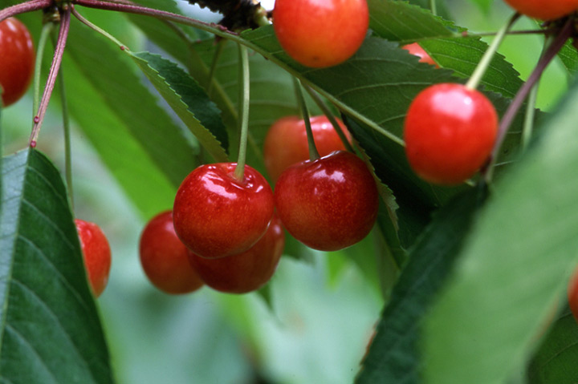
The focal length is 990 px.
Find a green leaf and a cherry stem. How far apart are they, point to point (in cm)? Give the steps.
Green leaf: at (186, 102), depth ≈ 25.1 cm
Cherry stem: at (526, 91), depth ≈ 18.6 cm
Gap across the image ≈ 7.1 cm
Depth gap = 25.1 - 18.6 = 6.5 cm
Distance = √(gap across the image² + depth gap²) = √(7.1² + 6.5²) = 9.6 cm
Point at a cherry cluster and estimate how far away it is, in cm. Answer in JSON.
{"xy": [247, 216], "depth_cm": 21.9}
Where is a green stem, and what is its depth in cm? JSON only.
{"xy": [242, 110], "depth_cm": 23.1}
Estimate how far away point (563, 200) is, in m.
0.158
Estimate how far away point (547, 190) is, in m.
0.158
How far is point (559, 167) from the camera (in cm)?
15.8
